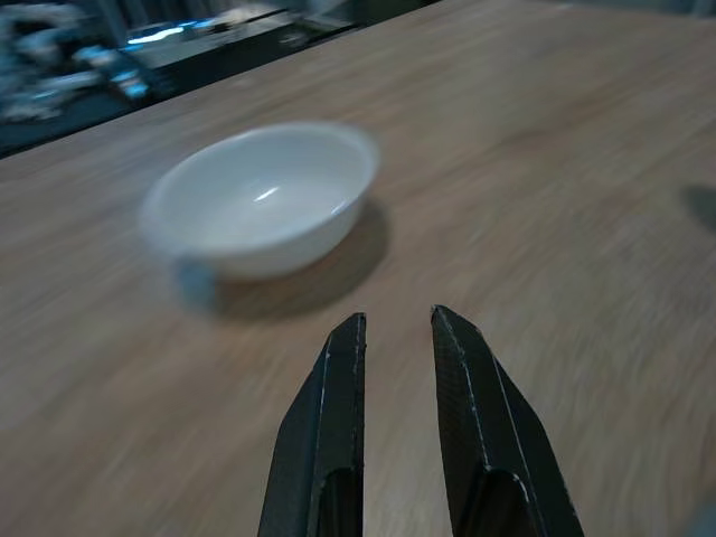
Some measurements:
From this vantage point, how far off is point <24, 250> in centimetres? Digits only.

35.3

quick check: point <459, 300> or point <347, 404> closer to cam?

point <347, 404>

Find out if point <542, 502> is farther than 4 cm from the camera
(Y/N)

Y

Point <270, 217> or point <583, 459>: which one is farther away from the camera?

point <270, 217>

Give me the depth of point <224, 448>. Report lengths in centimetres. Digits only.

20.0

If you stretched a string from point <459, 300> straight to point <24, 250>, how long would it be in centimetres? Digits only.

33.2

Point <270, 217> is how far from point <542, 502> in centimetres? Digits only.

27.7

